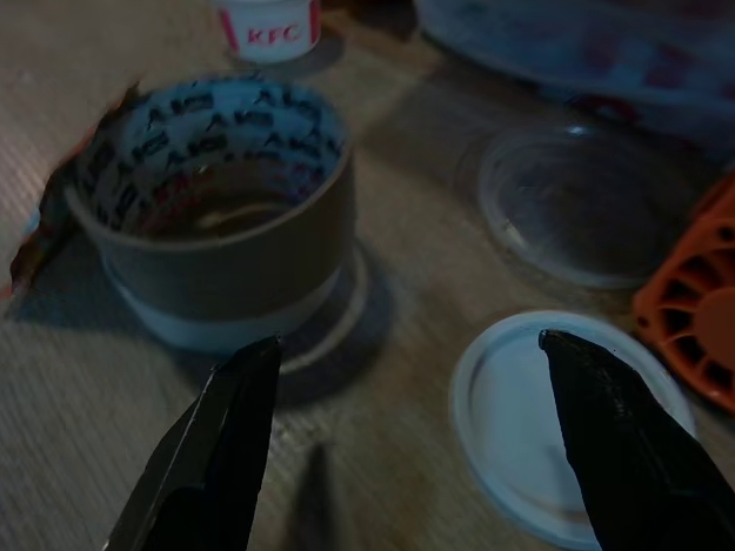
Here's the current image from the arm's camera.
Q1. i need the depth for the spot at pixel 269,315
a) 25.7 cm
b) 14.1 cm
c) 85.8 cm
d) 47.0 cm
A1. b) 14.1 cm

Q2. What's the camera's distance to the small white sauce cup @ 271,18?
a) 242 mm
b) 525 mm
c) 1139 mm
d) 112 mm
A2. a) 242 mm

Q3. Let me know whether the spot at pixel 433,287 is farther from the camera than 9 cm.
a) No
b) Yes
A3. b) Yes

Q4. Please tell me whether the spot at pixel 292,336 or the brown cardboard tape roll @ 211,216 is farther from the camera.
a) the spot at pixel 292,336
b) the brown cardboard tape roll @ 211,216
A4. b) the brown cardboard tape roll @ 211,216

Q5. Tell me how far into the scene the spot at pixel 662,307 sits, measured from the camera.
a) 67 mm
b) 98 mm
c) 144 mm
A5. c) 144 mm

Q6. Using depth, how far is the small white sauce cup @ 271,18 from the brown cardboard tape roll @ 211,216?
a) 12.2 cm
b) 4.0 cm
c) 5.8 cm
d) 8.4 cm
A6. a) 12.2 cm

